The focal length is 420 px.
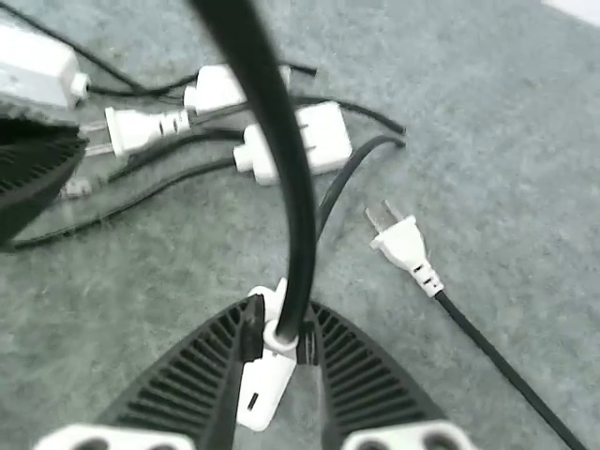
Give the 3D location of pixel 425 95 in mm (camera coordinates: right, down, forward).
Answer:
(78, -76, 257)

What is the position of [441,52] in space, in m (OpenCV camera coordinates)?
(0.093, -0.107, 0.273)

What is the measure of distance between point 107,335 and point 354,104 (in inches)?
6.79

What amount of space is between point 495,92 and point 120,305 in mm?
247

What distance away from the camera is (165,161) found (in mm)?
217

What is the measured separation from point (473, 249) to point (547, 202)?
0.06 meters

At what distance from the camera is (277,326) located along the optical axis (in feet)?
0.40

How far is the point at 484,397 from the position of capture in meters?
0.19

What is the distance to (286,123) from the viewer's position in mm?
76

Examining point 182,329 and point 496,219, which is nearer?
point 182,329

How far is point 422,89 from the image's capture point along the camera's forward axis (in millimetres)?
259

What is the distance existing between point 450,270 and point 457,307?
0.72 inches

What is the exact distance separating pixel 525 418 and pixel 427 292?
69 mm

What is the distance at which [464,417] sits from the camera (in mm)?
189

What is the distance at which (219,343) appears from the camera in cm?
10.0

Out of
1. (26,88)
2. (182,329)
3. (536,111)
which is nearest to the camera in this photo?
(182,329)

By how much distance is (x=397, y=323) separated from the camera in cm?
20.1

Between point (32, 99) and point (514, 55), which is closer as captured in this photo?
point (32, 99)

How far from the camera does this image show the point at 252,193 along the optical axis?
216mm

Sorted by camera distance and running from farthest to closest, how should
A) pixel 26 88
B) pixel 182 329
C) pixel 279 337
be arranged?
pixel 26 88, pixel 182 329, pixel 279 337

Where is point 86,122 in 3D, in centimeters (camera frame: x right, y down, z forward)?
(-10.9, -5.1, 22.3)

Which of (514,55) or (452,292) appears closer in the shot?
(452,292)

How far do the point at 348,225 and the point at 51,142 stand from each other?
0.14 metres
